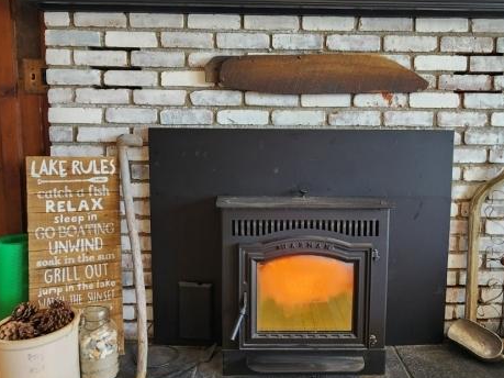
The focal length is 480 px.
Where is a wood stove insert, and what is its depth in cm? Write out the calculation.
Position in the image: (303, 285)
Edges: (299, 197), (308, 370)
Apparent size = √((308 − 299)² + (370 − 197)²) = 173 px
Physical size ≈ 54.6 cm
Depth = focal length × physical size / apparent size = 480 × 54.6 / 173 = 151.5 cm
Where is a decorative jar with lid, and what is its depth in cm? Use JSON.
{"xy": [98, 346], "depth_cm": 148.9}
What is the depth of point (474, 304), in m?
1.695
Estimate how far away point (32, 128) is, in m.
1.735
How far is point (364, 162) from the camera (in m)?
1.667
